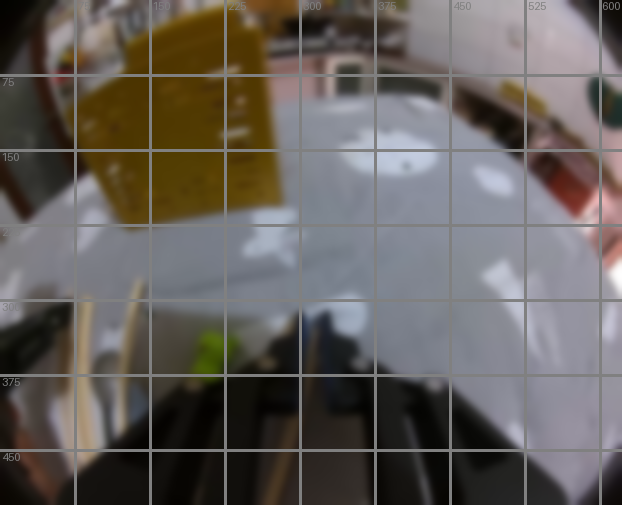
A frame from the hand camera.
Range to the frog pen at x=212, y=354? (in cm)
approximately 10.3 cm

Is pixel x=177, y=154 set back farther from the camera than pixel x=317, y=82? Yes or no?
no

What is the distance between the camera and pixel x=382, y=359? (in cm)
approximately 11.0 cm

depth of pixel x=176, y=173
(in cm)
approximately 14.3 cm

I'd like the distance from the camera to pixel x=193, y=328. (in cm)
approximately 12.1 cm

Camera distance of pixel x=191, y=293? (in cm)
approximately 13.5 cm

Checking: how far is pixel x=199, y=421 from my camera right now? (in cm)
approximately 4.8 cm

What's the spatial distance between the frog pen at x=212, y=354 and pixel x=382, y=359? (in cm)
approximately 8.5 cm

